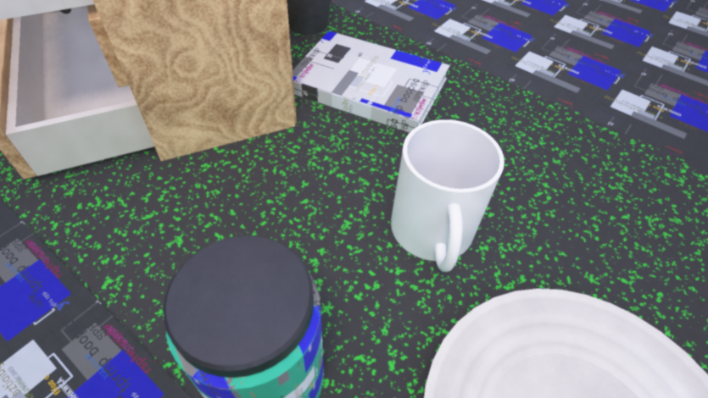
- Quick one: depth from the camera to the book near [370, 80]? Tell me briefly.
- 579 mm.
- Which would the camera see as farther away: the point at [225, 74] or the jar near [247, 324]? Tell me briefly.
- That's the point at [225, 74].
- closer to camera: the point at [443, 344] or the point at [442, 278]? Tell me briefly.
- The point at [443, 344], by the look of it.
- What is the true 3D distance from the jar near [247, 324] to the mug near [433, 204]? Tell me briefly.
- Around 193 mm, point to point.
